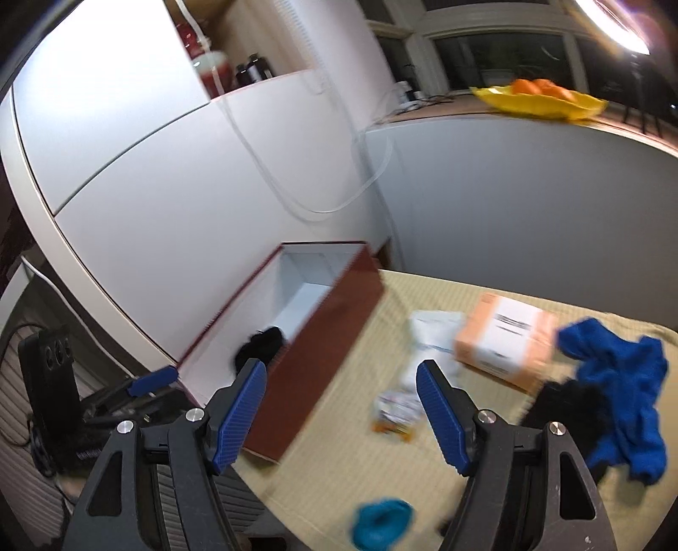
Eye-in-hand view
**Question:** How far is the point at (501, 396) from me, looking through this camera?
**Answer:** Around 9.1 inches

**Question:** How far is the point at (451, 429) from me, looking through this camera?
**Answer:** Around 2.8 inches

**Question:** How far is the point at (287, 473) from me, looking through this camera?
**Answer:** Around 10.2 inches

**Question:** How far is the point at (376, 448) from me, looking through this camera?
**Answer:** Around 9.8 inches

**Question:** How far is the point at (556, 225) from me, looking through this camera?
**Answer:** Around 16.0 inches

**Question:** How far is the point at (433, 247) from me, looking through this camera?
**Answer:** Around 27.4 inches

